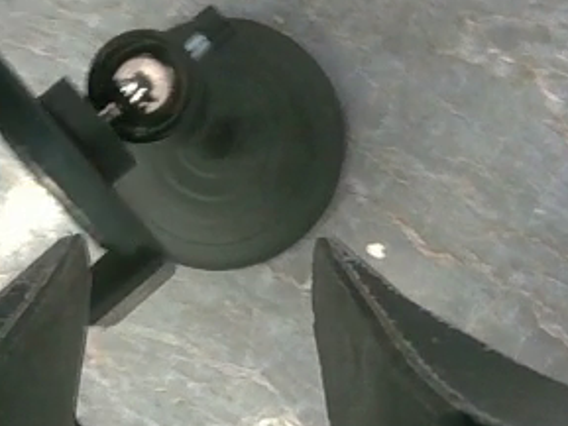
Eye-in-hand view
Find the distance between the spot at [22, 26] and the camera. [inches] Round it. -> 14 inches
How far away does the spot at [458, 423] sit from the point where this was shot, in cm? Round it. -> 7 centimetres
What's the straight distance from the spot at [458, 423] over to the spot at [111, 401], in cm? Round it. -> 31 centimetres
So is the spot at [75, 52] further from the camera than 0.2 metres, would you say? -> Yes
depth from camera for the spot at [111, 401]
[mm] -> 352 millimetres
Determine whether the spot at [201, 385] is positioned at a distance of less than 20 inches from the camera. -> Yes
